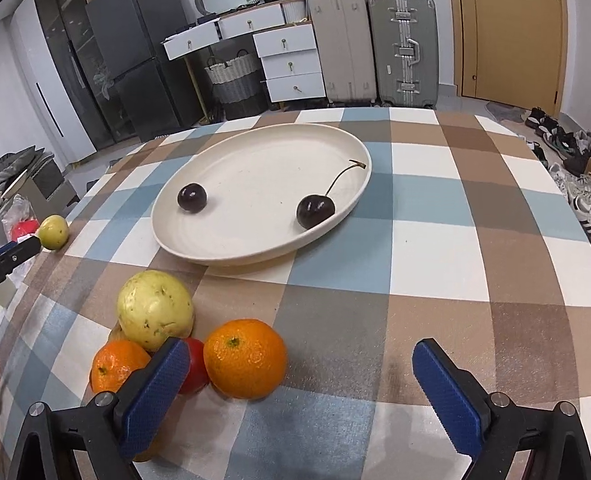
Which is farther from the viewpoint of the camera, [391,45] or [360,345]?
[391,45]

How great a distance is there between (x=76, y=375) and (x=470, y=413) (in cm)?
29.1

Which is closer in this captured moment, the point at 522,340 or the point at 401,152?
the point at 522,340

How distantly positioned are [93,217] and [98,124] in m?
3.03

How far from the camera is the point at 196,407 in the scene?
5.77 inches

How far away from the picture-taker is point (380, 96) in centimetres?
163.7

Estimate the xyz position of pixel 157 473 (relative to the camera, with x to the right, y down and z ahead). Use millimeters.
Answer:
(-91, 147, 114)

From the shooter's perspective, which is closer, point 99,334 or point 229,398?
point 229,398

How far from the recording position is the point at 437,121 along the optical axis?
351mm

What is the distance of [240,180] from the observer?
0.31 metres

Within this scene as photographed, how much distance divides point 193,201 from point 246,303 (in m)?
0.13

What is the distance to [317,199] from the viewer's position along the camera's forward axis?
0.713ft

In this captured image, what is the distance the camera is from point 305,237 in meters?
0.19

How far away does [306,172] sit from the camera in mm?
293

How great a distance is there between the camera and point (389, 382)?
138 millimetres

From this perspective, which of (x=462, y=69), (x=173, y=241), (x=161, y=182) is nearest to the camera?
(x=173, y=241)

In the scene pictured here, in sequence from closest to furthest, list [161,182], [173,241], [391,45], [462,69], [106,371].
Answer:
[106,371] → [173,241] → [161,182] → [391,45] → [462,69]

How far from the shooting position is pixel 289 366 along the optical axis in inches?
6.19

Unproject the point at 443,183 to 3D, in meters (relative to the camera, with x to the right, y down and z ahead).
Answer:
(0.148, -0.060, 0.249)

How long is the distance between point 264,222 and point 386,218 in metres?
0.11

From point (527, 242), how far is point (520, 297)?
62mm

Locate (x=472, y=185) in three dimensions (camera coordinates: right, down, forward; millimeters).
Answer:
(181, -60, 240)

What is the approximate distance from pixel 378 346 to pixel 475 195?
18.4cm
